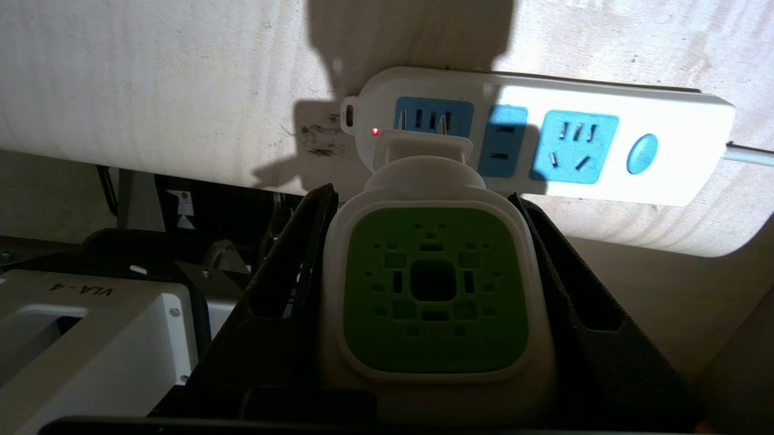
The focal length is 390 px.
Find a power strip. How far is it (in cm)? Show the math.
Pixel: (576, 139)
Opposite edges: (341, 119), (723, 152)
Size in pixels = sqrt((723 - 341)^2 + (152 - 119)^2) = 383 px
Physical size ≈ 22.2 cm
Distance = focal length * physical size / size in pixels = 390 * 22.2 / 383 = 22.6 cm
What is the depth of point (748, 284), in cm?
120.5
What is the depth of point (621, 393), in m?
0.064
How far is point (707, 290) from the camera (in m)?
1.236
